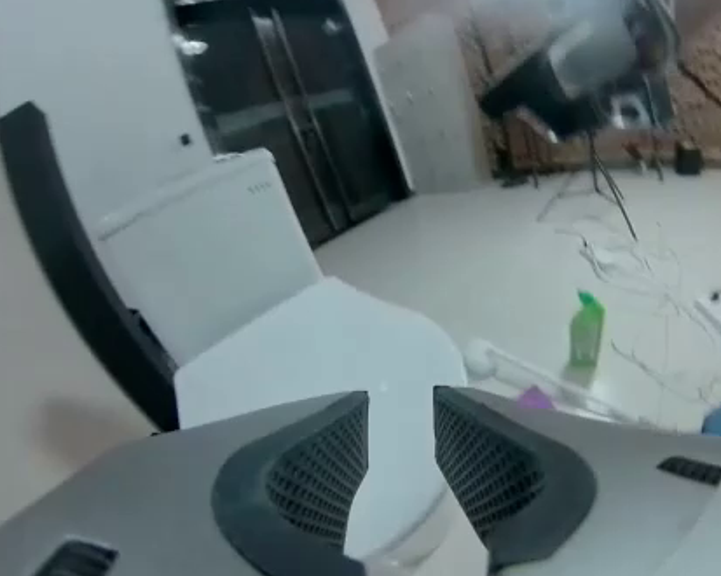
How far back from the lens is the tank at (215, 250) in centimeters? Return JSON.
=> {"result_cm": 46}
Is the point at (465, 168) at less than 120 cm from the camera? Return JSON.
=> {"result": false}
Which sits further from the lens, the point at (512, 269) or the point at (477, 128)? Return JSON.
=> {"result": "point at (477, 128)"}
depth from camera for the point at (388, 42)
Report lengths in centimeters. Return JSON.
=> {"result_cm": 214}
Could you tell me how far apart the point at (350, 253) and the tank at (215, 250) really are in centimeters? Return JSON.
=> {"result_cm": 169}
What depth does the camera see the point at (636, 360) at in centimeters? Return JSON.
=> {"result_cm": 46}
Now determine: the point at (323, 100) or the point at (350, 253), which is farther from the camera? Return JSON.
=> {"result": "point at (323, 100)"}
